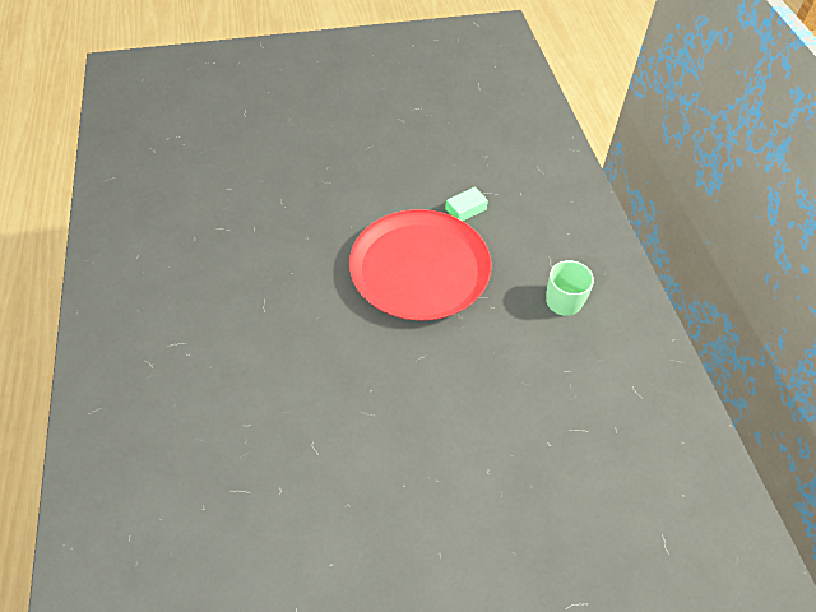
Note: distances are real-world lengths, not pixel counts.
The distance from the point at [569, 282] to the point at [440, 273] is 0.15 m.
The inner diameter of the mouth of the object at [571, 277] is 0.04 m.
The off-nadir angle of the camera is 36°.
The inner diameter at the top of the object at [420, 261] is 0.16 m.
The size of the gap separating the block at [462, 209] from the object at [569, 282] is 0.14 m.
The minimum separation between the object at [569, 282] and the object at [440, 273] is 0.06 m.
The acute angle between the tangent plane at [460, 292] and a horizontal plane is 1°.
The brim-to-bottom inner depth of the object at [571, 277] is 0.04 m.
